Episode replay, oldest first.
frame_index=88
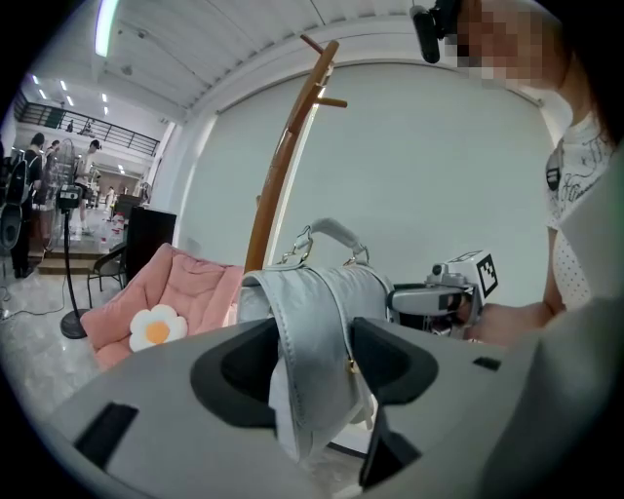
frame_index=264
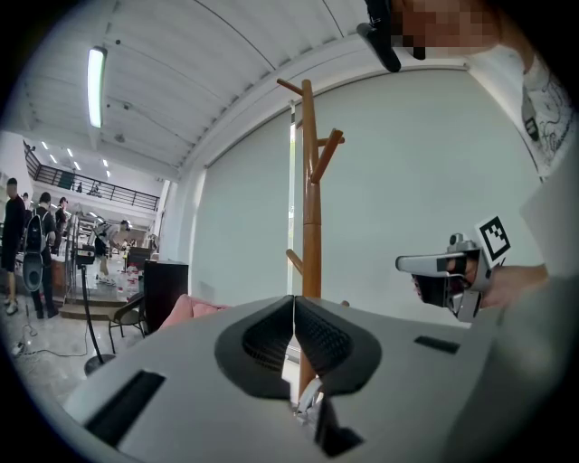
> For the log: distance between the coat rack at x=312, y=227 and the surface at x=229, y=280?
116.9 centimetres
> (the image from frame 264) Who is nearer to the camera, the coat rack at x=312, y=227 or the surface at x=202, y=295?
The coat rack at x=312, y=227
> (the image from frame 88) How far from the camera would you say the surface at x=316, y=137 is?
77.1 centimetres
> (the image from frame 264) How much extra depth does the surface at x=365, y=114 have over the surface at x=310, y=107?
39.9 centimetres
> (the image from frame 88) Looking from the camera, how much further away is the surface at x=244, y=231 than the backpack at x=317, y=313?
87.9 centimetres
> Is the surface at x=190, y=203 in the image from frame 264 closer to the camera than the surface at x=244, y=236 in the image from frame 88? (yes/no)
No
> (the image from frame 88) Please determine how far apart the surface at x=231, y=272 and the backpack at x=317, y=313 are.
84.5 centimetres
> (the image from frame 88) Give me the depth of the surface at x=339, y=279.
10.6 centimetres
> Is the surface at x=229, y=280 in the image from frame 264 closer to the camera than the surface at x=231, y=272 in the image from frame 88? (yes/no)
No
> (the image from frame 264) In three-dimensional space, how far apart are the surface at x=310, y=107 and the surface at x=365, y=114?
75.7 centimetres
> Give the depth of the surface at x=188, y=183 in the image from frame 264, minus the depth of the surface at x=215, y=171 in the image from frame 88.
63.3 centimetres
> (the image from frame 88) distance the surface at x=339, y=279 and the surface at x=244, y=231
100.4 centimetres
